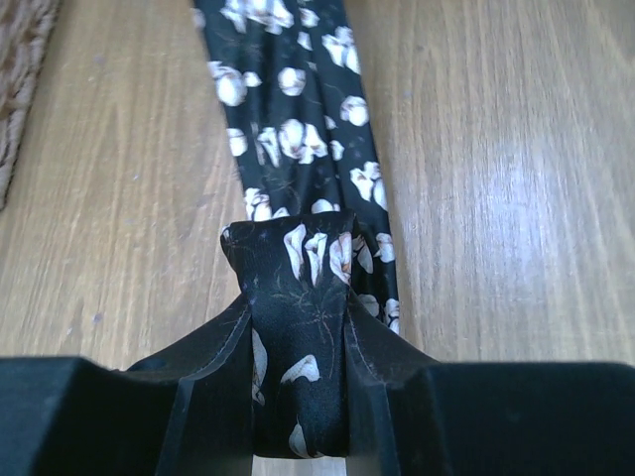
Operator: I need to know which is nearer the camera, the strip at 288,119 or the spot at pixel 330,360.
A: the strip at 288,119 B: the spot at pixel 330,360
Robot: B
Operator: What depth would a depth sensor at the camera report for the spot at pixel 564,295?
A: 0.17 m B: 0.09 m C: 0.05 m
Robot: A
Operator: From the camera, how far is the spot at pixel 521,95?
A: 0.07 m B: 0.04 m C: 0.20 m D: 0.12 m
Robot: C
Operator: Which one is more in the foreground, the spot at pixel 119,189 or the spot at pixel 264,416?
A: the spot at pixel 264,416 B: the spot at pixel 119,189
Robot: A
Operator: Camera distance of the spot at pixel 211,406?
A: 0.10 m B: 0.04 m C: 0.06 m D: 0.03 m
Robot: C
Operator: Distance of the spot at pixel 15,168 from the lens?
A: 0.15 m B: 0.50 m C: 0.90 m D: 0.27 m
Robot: D
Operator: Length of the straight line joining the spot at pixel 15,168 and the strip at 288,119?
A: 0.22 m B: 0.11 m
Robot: A
